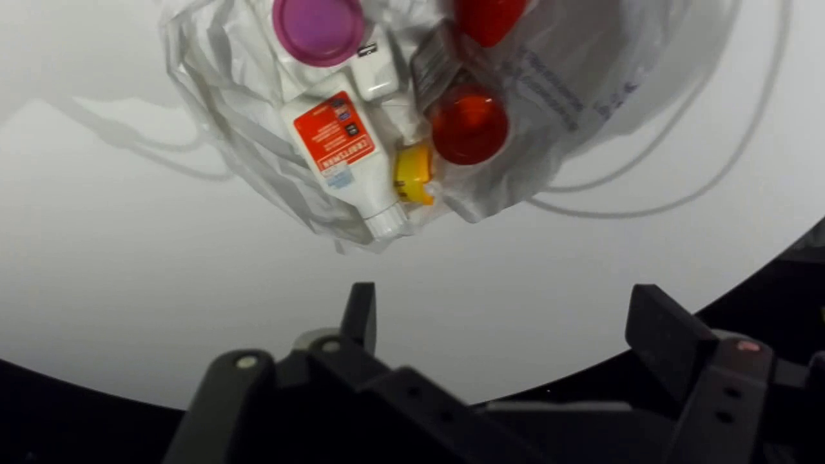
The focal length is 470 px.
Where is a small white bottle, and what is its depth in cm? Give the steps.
Location: (330, 126)
Edges: (309, 90), (396, 235)
Apparent span = sqrt((396 - 309)^2 + (235 - 90)^2) = 169 px
Physical span: about 11.9 cm
Depth = focal length * physical span / apparent span = 470 * 11.9 / 169 = 33.1 cm
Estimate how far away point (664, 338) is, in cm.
13.8
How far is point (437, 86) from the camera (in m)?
0.27
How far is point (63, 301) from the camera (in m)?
0.50
